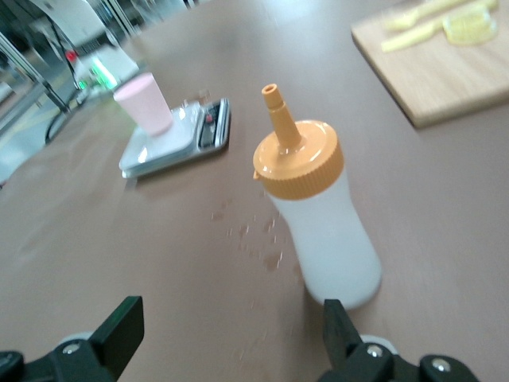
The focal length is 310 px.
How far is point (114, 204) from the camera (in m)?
0.521
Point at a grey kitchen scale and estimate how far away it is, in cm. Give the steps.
Pixel: (199, 133)
Edge pixels: (123, 153), (229, 120)
Apparent size = sqrt((229 - 123)**2 + (153 - 120)**2) = 111 px
Actual size ~ 20.1 cm
Depth = focal length * actual size / apparent size = 310 * 20.1 / 111 = 56.1 cm
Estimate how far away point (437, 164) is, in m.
0.333
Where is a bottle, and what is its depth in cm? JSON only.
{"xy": [297, 161], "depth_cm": 17.0}
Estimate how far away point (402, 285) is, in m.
0.263
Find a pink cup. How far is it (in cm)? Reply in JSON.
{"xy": [140, 97], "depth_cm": 49.6}
